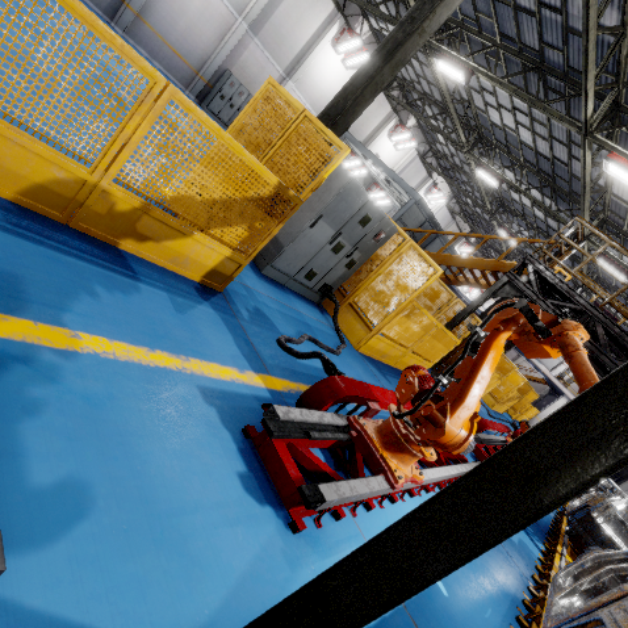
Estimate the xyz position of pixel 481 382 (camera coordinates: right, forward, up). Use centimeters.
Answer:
(145, 374, -62)

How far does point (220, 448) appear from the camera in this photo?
9.81 ft

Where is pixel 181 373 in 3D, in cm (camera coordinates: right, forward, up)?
(-108, 332, -49)

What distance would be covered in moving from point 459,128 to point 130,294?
2206 cm

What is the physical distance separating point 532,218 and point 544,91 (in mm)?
13176

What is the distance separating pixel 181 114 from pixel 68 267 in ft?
5.14

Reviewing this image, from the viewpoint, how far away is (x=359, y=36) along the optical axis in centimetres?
2273

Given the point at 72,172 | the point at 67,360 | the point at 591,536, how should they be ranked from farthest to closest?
the point at 591,536 > the point at 72,172 > the point at 67,360

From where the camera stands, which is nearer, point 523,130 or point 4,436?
point 4,436

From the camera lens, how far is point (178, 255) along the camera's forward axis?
14.9 feet

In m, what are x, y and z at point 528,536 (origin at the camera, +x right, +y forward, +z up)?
(4.14, 8.16, -4.35)

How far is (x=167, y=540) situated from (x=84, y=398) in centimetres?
95

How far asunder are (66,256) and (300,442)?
2461 mm

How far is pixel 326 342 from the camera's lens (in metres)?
7.31

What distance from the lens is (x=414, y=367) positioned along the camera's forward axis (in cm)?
448

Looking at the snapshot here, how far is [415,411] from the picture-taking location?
379 cm

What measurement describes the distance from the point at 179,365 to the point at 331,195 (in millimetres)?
4529

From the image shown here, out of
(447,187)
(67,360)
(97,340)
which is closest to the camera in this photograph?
(67,360)

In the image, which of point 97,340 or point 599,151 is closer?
point 97,340

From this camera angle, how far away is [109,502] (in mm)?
2013

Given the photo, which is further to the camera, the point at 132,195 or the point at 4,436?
the point at 132,195

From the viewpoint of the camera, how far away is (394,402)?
5.21m

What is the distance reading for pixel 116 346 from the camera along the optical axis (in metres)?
2.95
